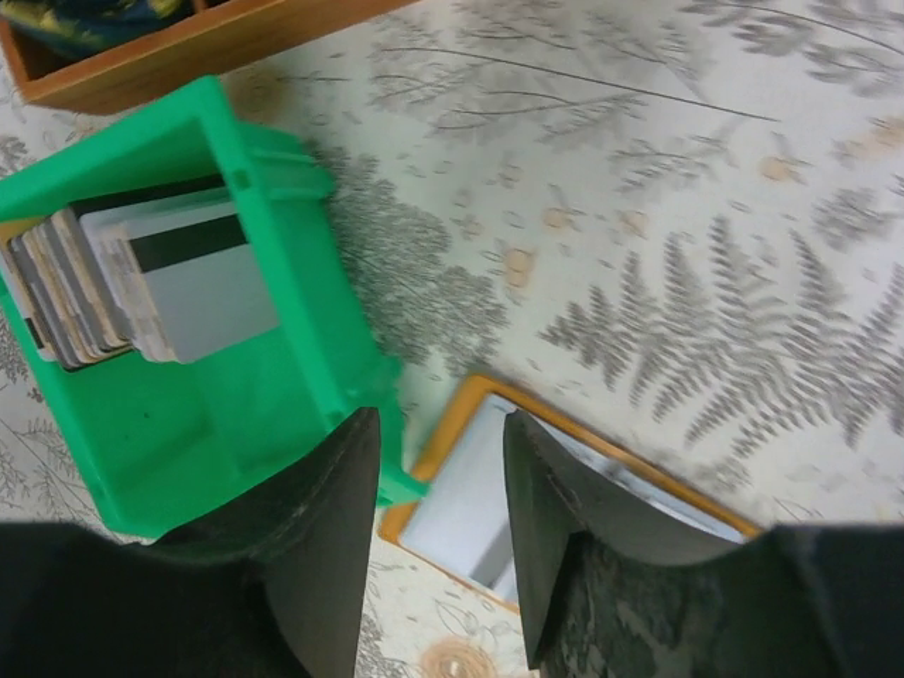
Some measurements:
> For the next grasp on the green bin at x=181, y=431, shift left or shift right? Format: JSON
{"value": "left"}
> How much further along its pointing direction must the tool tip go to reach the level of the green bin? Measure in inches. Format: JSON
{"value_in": 3.2}
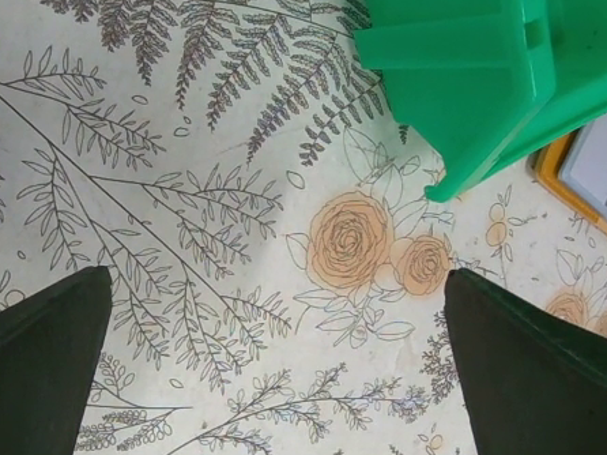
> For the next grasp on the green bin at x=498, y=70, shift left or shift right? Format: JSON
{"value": "right"}
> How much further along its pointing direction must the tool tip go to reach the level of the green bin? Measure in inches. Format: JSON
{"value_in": 1.9}
